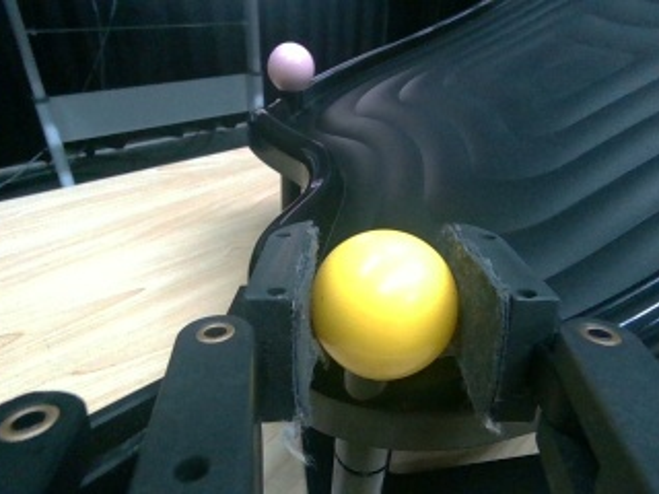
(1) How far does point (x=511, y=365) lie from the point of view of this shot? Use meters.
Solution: 0.073
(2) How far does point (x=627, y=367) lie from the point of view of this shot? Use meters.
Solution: 0.060
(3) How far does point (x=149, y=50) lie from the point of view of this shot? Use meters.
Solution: 1.773
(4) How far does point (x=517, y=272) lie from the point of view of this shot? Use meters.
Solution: 0.079
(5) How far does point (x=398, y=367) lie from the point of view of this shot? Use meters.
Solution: 0.087
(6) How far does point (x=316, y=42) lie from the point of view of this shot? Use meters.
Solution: 2.278
